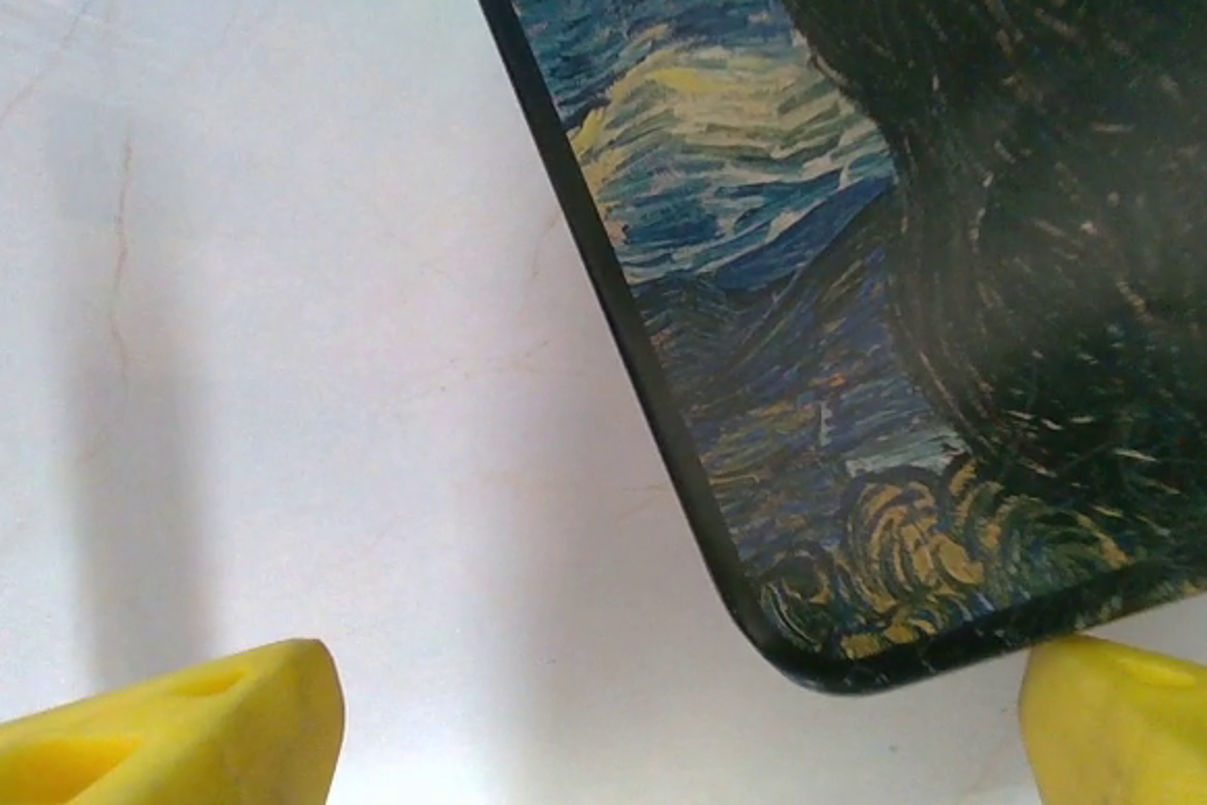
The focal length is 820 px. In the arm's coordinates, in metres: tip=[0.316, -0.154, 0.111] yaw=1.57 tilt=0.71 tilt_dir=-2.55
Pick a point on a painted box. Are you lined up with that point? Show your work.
Painted box: at (934, 295)
Going straight down, the gripper lands at: (867, 572)
Offset right in the image ≈ 0.029 m
Offset up in the image ≈ 0.043 m
Image right, in the arm's axes = (cos(yaw), sin(yaw)) = (cos(1.57), sin(1.57)) = (0.001, 1.000)
Image up, in the arm's axes = (-sin(yaw), cos(yaw)) = (-1.000, 0.001)
Move = offset right × image right + offset up × image up = 0.029 × (0.001, 1.000) + 0.043 × (-1.000, 0.001) = (-0.043, 0.029) m
Target = tip + move = (0.316, -0.154) + (-0.043, 0.029) = (0.273, -0.125) m
Length of the move = √((-0.043)² + 0.029²) = 0.052 m
Lined up (within 0.02 m)? 0.052 ≥ 0.02, so no
